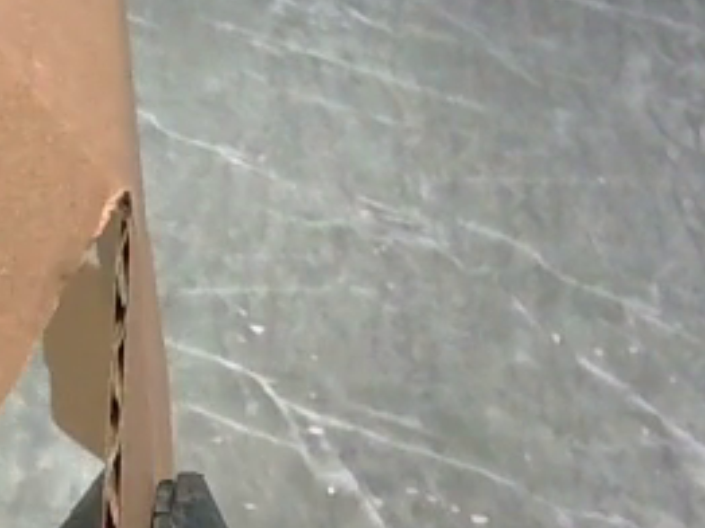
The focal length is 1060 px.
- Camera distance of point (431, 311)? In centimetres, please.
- 53.4 cm
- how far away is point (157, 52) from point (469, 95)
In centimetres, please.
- 19.8 cm
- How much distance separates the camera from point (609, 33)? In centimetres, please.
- 68.9 cm
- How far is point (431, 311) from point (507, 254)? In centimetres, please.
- 5.5 cm
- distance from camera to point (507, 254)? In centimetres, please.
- 56.1 cm
